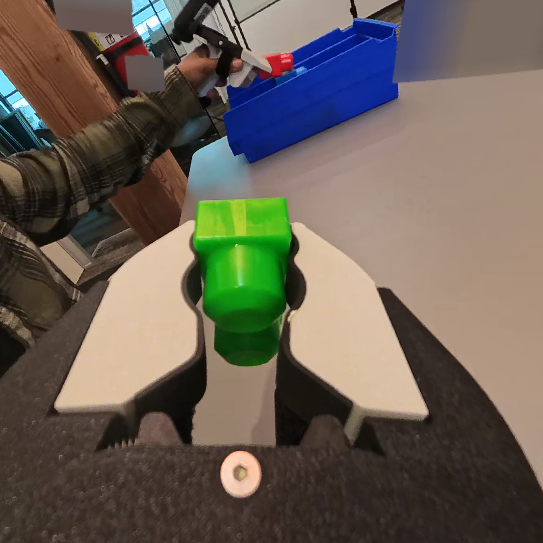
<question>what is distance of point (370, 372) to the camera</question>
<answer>7.3 cm.</answer>
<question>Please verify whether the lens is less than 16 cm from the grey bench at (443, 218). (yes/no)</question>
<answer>No.</answer>
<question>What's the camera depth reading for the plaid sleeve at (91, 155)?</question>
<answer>48.8 cm.</answer>
